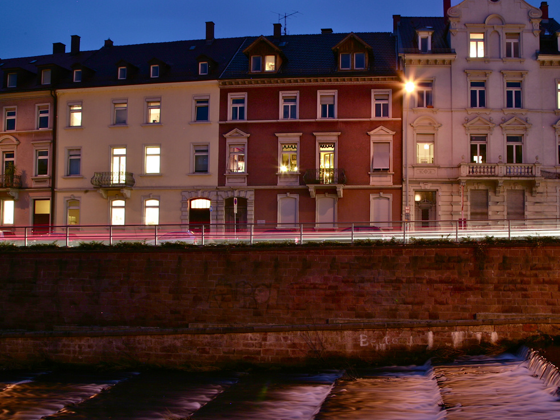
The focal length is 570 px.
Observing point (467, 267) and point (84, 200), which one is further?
point (84, 200)

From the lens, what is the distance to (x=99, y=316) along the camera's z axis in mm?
20486

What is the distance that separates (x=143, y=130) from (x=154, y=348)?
18.8 m

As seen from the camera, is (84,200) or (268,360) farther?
(84,200)

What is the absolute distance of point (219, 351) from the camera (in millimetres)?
16958

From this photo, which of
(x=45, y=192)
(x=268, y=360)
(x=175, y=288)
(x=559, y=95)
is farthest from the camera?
(x=45, y=192)

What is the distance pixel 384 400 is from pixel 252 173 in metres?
20.4

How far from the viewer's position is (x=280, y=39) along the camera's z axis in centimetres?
3577

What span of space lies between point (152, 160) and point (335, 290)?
59.7ft

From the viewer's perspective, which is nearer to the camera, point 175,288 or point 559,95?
point 175,288

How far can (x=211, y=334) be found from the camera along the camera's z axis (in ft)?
55.9

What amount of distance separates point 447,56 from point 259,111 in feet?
34.6

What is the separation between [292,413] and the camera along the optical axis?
1234cm

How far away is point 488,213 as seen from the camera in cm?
2872

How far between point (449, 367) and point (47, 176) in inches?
1095

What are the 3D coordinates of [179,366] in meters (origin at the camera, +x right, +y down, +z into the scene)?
(-2.99, 4.71, 17.24)

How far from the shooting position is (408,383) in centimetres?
1384

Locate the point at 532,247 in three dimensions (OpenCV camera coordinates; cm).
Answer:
(803, 118, 1738)

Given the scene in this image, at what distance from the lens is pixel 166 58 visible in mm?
36647

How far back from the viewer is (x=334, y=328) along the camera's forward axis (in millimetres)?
16448

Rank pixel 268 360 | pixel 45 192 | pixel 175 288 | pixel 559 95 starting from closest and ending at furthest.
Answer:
pixel 268 360
pixel 175 288
pixel 559 95
pixel 45 192

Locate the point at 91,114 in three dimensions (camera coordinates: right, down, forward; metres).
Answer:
(-10.90, -5.54, 34.60)

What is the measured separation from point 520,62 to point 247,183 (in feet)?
52.7
